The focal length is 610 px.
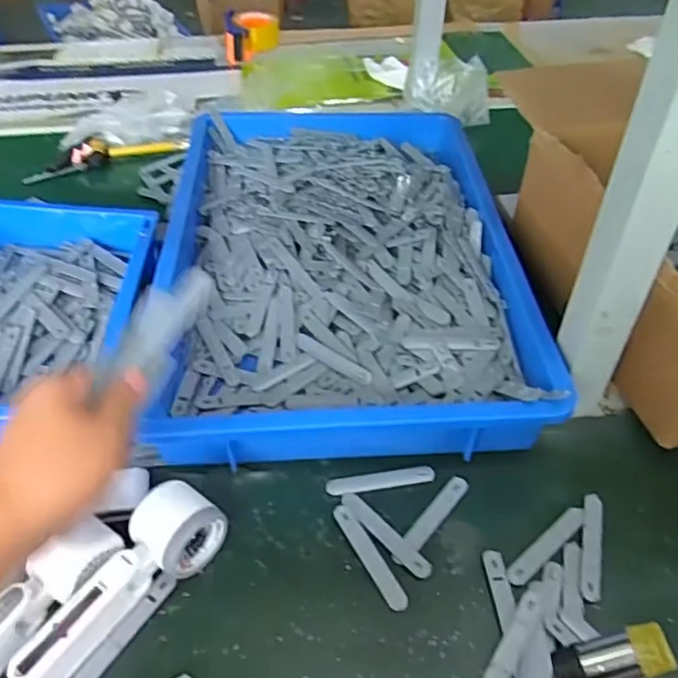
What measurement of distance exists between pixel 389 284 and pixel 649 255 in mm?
281

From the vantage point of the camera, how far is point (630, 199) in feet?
1.38

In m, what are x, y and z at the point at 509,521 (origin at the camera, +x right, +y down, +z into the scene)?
(0.144, 0.154, 0.515)

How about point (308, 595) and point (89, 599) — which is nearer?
point (89, 599)

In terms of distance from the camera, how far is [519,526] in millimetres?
513

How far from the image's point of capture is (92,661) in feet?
1.45

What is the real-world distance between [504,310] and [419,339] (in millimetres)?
96

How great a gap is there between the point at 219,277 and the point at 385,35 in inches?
35.83

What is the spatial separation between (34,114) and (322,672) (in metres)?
1.02

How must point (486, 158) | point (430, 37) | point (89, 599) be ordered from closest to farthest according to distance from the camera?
1. point (89, 599)
2. point (430, 37)
3. point (486, 158)

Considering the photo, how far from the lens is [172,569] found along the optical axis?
457mm

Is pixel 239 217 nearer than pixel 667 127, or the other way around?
pixel 667 127

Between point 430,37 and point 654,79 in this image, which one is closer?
point 654,79

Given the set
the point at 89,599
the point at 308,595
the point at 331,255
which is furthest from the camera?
the point at 331,255

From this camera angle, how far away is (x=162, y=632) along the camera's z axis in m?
0.46

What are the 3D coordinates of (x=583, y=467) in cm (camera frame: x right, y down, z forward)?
(22.4, 11.7, 55.9)

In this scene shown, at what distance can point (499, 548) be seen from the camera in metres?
0.50

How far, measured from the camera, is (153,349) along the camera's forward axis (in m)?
0.42

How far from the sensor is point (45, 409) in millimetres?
364

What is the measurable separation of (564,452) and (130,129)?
780mm

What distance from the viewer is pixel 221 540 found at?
0.50 m

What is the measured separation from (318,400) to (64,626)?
27.8 centimetres

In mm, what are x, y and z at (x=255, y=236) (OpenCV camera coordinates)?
(-99, -121, 720)
